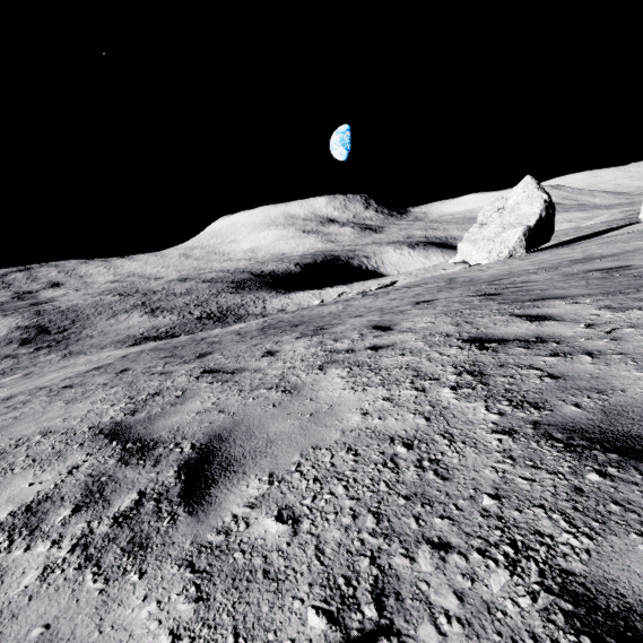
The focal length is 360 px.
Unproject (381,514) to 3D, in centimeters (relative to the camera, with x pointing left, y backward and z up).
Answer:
(-28, -169, -91)

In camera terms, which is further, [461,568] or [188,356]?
[188,356]

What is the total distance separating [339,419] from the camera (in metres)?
2.84

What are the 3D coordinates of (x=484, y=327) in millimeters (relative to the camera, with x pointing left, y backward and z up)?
(-2068, -4496, -76)

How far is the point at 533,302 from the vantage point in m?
5.18

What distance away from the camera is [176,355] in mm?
9270

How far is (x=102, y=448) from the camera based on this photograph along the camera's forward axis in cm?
336

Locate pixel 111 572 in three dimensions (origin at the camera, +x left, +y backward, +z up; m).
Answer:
(0.98, -1.73, -1.17)

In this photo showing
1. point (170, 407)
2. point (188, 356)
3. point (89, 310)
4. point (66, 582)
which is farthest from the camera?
point (89, 310)

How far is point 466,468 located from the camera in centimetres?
189

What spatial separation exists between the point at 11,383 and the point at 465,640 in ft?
62.2

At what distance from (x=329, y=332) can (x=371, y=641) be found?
5.88m

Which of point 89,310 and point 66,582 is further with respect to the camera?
point 89,310

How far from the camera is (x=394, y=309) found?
9.64 m

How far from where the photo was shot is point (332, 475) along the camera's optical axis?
209 cm

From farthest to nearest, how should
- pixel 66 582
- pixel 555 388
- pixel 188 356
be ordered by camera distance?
pixel 188 356 > pixel 555 388 > pixel 66 582

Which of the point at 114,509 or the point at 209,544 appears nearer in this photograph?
the point at 209,544

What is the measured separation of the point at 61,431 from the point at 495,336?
5.02 metres

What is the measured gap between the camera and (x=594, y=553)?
1273 mm

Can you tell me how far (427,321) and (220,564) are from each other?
4554 millimetres

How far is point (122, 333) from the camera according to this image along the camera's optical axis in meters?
57.0

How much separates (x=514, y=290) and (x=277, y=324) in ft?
27.9

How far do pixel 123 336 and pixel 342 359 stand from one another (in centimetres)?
5779
